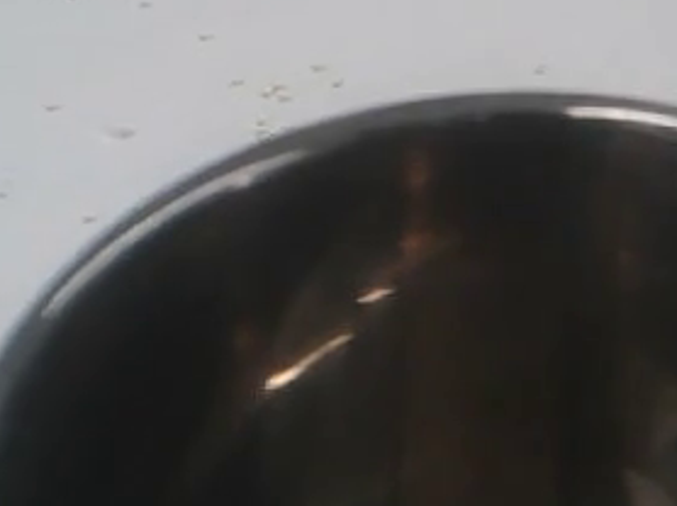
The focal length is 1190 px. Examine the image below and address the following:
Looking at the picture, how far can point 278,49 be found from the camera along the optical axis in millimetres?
242

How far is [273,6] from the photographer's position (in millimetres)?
254

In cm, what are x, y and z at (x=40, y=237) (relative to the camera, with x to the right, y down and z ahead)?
(-4.9, -0.3, 21.1)

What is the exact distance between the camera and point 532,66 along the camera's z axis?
22.8cm

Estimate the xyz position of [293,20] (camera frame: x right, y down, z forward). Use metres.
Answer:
(-0.009, -0.048, 0.250)

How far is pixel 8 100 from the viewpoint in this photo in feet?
0.790

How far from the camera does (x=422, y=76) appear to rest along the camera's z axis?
231 mm

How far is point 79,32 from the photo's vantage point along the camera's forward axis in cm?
25.5

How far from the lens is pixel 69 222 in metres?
0.213

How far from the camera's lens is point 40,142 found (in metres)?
0.230

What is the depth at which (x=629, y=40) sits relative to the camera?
230mm
